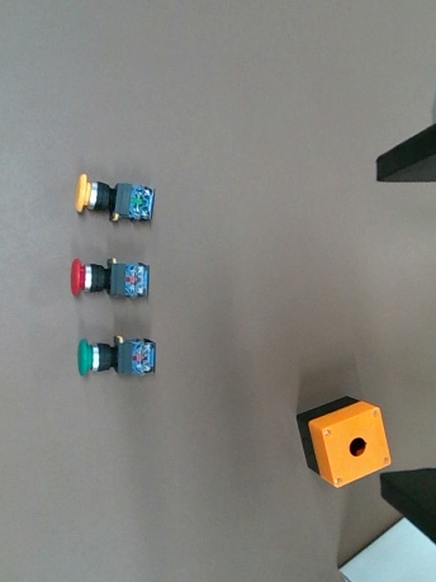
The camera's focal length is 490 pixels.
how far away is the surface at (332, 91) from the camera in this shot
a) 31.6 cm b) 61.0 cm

b) 61.0 cm

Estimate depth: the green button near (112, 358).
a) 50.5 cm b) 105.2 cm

a) 50.5 cm

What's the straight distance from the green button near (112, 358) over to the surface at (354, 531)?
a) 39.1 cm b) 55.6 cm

a) 39.1 cm

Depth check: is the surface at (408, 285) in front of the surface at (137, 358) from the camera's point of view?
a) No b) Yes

a) No

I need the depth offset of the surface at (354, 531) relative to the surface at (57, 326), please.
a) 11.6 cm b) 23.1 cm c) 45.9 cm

a) 11.6 cm

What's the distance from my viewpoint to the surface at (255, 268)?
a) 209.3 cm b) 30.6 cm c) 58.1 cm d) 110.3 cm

c) 58.1 cm

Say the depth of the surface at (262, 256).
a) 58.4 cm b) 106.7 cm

a) 58.4 cm

